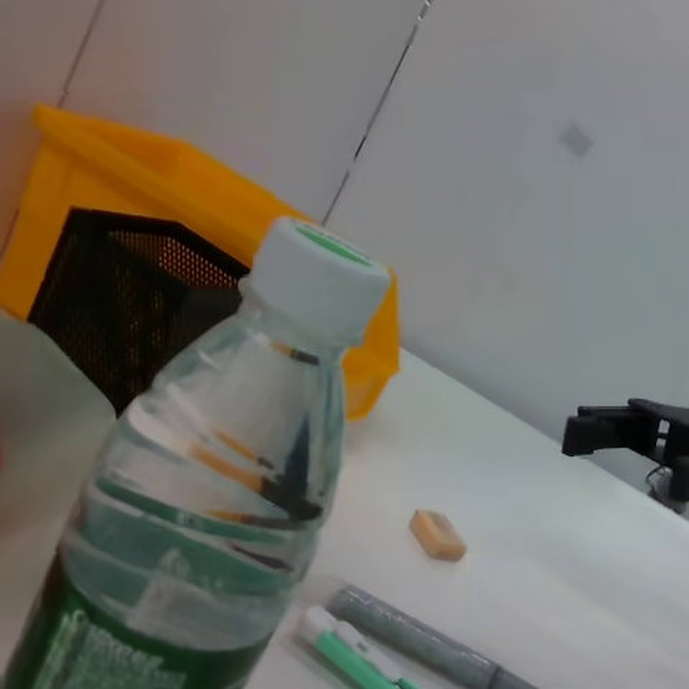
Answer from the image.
**How far does the eraser extend at its longest?**
Roughly 0.037m.

**Looking at this photo, is the eraser or the bottle farther from where the picture was taken?**
The eraser.

